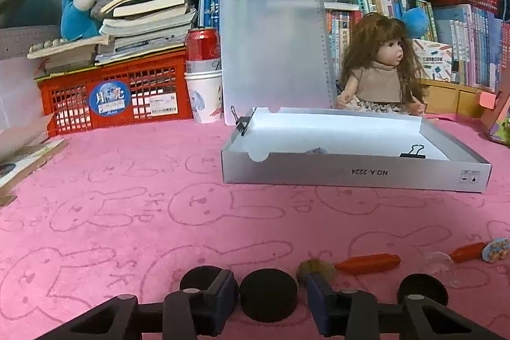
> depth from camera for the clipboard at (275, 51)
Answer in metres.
0.547 m
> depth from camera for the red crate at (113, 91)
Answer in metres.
0.553 m
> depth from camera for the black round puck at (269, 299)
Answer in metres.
0.160 m
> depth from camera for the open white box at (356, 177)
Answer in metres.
0.292 m
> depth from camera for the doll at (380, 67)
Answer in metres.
0.526 m
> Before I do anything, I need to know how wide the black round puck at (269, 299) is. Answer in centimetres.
3.2 cm
